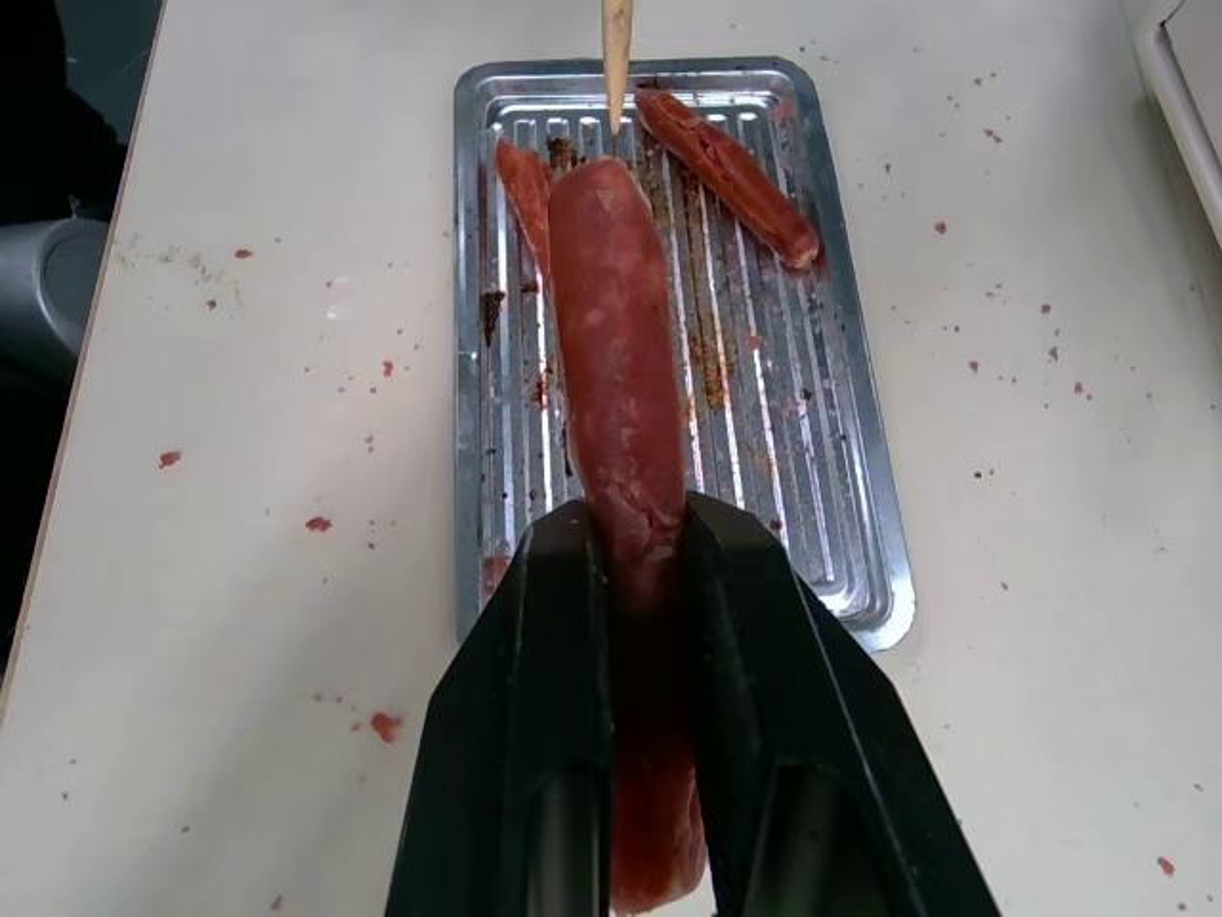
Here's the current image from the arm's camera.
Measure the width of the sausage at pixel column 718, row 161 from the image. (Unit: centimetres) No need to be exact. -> approximately 2 centimetres
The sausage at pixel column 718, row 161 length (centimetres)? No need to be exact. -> approximately 9 centimetres
